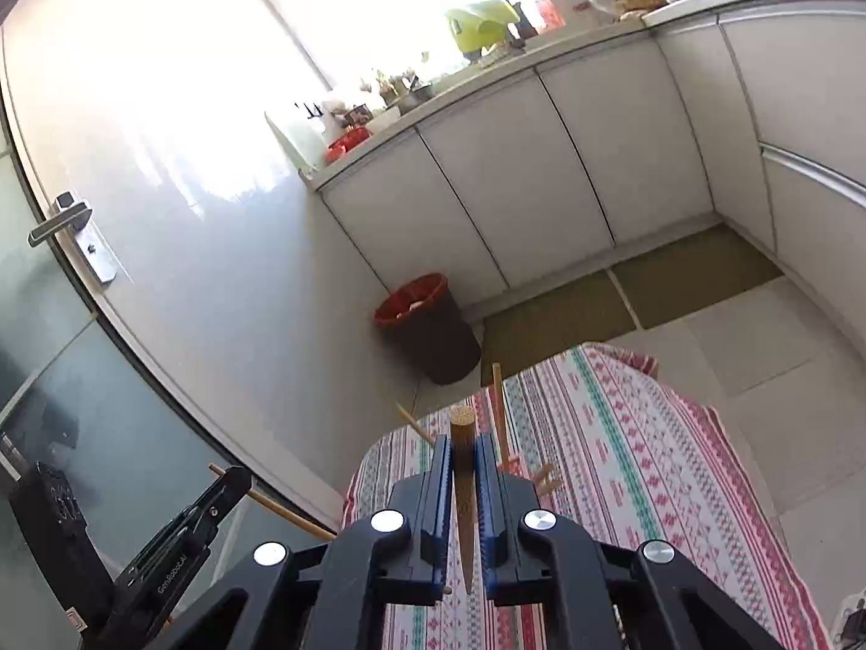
What's the depth of the orange-rimmed dark bin in this frame? Give it in inches.
43.0 inches
longest dimension the orange-rimmed dark bin
Give it in inches.
14.3 inches
Planning a pinch grasp on the orange-rimmed dark bin: how wide is it? Give it in inches.
8.9 inches
